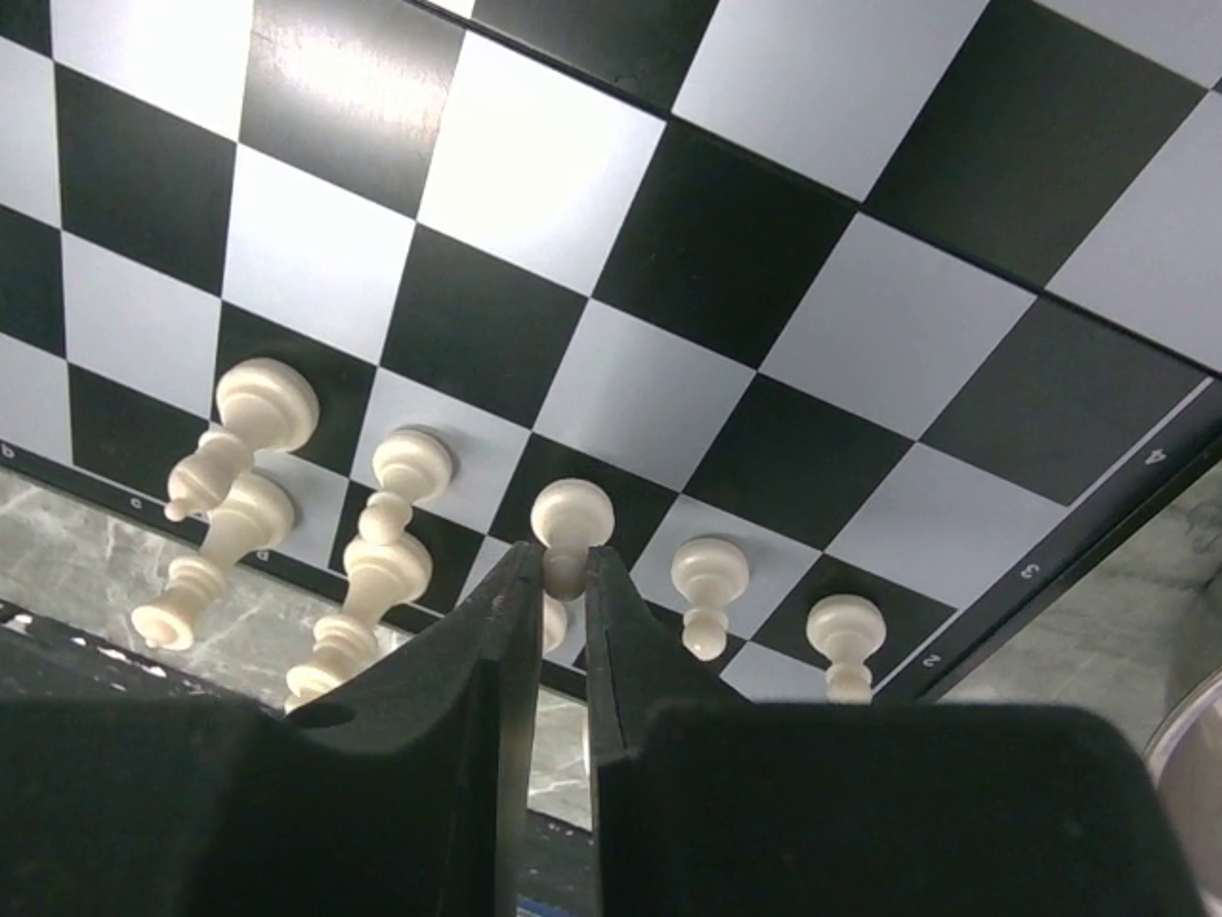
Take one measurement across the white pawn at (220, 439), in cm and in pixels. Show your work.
Physical size ≈ 3.1 cm
Edge pixels: (170, 475), (304, 380)
Size in pixels = √((304 − 170)² + (475 − 380)²) = 164 px
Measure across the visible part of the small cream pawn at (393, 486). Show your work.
Physical size ≈ 2.5 cm
Edge pixels: (358, 523), (438, 439)
Size in pixels = √((438 − 358)² + (523 − 439)²) = 116 px
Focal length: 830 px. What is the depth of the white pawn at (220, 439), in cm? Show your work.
Depth = focal length × physical size / size in pixels = 830 × 3.1 / 164 = 15.7 cm
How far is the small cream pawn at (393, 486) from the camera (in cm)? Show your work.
Depth = focal length × physical size / size in pixels = 830 × 2.5 / 116 = 17.9 cm
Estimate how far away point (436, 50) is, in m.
0.121
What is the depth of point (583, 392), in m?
0.153
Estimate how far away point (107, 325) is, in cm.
16.4
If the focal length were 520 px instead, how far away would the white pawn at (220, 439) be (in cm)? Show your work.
Depth = focal length × physical size / size in pixels = 520 × 3.1 / 164 = 9.8 cm
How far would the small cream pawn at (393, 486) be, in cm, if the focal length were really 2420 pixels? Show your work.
Depth = focal length × physical size / size in pixels = 2420 × 2.5 / 116 = 52.2 cm
